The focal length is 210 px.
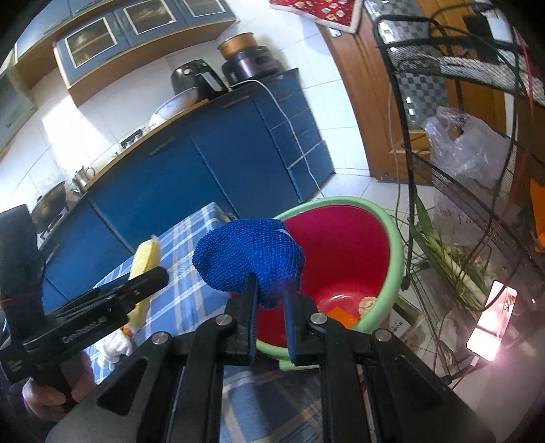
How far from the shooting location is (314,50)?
2.713 feet

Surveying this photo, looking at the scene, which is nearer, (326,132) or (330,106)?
(330,106)

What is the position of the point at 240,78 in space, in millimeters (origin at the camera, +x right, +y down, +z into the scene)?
(-161, -809, 935)

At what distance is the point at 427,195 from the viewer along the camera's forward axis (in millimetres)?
865

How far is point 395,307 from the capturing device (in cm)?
36.5

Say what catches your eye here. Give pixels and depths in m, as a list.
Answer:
- red bucket [344, 252]: 0.365 m
- blue knitted cloth [248, 255]: 0.124 m

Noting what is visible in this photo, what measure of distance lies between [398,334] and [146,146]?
3.087 ft

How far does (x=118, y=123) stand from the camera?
2.901ft

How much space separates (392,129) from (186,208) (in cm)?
105.5

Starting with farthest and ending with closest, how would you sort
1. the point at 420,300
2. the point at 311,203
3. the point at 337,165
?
the point at 337,165
the point at 420,300
the point at 311,203

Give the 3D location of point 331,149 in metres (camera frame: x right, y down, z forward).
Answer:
(0.412, -0.507, 1.296)

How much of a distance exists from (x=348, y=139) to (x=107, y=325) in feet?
4.448

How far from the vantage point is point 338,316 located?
38.6 cm

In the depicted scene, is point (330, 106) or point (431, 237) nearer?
point (431, 237)

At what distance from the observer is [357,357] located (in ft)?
0.207

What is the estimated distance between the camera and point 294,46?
868mm

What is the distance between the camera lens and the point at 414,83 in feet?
1.999

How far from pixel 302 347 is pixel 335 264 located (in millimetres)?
350
